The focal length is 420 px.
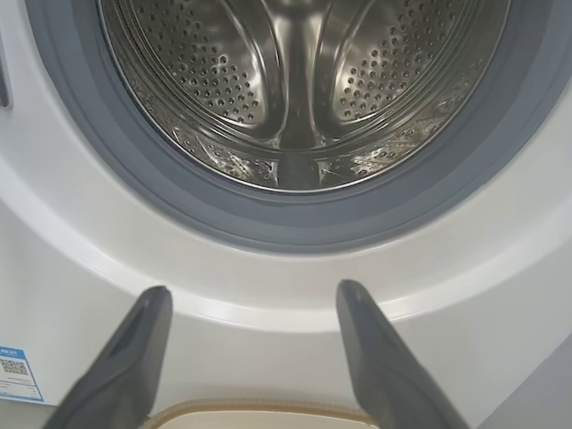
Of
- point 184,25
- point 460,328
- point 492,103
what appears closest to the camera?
point 492,103

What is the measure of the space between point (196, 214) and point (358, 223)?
0.122 m

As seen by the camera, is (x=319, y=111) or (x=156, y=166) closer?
(x=156, y=166)

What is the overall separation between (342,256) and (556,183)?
6.30 inches

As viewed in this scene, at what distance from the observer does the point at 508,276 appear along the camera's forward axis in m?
0.334

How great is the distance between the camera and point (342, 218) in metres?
0.331

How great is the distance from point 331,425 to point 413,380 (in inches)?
14.95

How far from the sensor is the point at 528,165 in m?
0.293

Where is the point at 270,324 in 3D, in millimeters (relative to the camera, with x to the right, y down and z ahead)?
(-14, 97, 373)

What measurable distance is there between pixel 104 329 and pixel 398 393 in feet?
1.130

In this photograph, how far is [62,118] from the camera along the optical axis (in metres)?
0.256

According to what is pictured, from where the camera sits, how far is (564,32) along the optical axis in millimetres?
235

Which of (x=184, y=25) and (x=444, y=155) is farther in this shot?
(x=184, y=25)

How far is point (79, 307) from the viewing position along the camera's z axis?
1.135 feet

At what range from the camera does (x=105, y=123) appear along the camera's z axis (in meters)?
0.265

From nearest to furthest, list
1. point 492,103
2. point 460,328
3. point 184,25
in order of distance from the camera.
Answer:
point 492,103 → point 460,328 → point 184,25

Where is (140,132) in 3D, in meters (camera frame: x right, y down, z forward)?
(-0.103, -0.059, 0.295)

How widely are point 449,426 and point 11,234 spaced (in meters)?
0.321

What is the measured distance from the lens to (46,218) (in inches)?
11.83

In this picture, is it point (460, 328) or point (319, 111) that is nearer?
point (460, 328)

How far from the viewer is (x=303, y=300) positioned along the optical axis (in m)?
0.373

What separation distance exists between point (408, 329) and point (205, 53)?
0.391 meters

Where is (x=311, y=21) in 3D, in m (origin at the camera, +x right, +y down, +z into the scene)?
(0.031, -0.240, 0.526)
